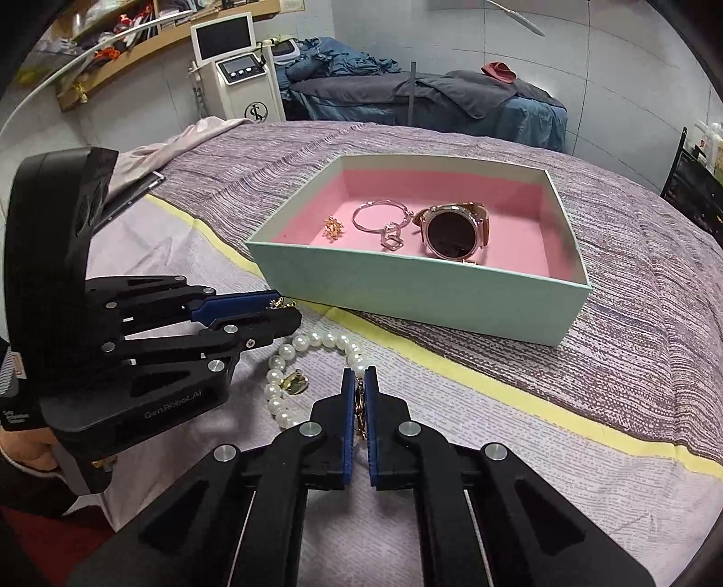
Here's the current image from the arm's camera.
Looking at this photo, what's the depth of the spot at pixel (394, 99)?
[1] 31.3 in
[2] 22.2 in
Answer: 1
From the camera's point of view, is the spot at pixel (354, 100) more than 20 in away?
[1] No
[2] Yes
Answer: 2
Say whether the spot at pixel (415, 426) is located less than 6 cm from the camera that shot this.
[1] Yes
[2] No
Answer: 2
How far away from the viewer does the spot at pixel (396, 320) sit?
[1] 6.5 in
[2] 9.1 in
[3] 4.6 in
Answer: 1
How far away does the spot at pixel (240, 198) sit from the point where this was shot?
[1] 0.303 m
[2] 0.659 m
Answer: 1
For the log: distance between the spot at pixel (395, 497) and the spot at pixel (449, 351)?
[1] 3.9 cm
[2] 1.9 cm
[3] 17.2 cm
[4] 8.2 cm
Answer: 4
